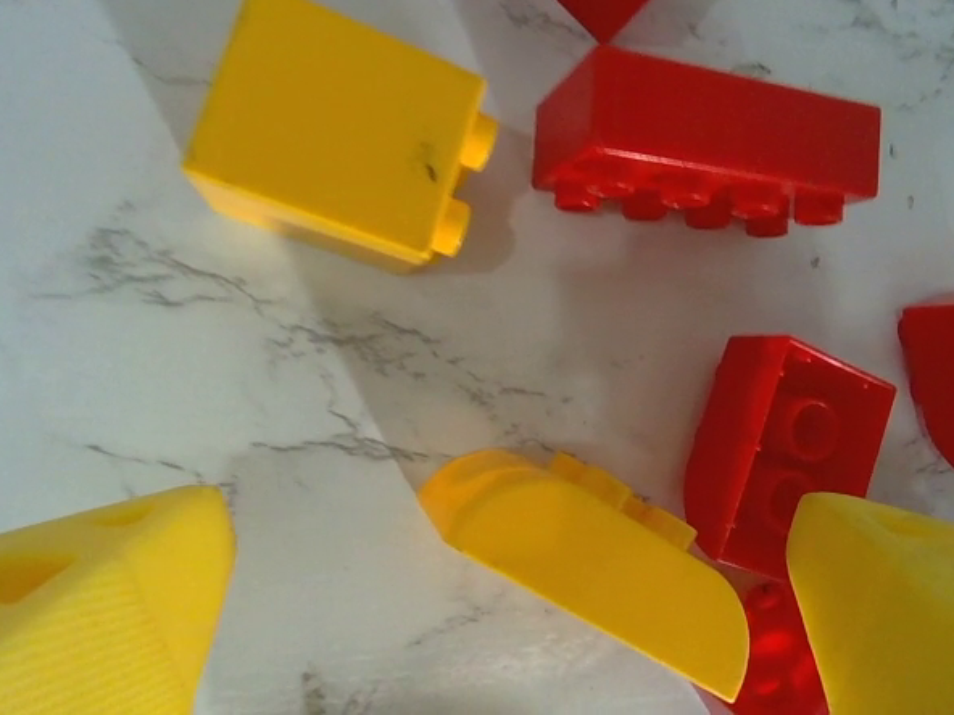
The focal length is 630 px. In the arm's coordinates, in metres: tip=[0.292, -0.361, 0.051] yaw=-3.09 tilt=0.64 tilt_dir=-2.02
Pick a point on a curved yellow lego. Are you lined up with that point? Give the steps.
Curved yellow lego: at (587, 561)
Where the gripper would land if lowered straight down: (494, 509)
Offset right in the image ~ 0.017 m
Offset up in the image ~ -0.010 m
Image right, in the arm's axes = (cos(yaw), sin(yaw)) = (cos(-3.09), sin(-3.09)) = (-0.999, -0.052)
Image up, in the arm's axes = (-sin(yaw), cos(yaw)) = (0.052, -0.999)
Move = offset right * image right + offset up * image up = 0.017 * (-0.999, -0.052) + (-0.010) * (0.052, -0.999) = (-0.018, 0.009) m
New position = tip + move = (0.292, -0.361) + (-0.018, 0.009) = (0.274, -0.352) m
Distance to move = sqrt((-0.018)**2 + 0.009**2) = 0.02012 m
Lined up (within 0.02 m)? 0.02012 >= 0.02, so no
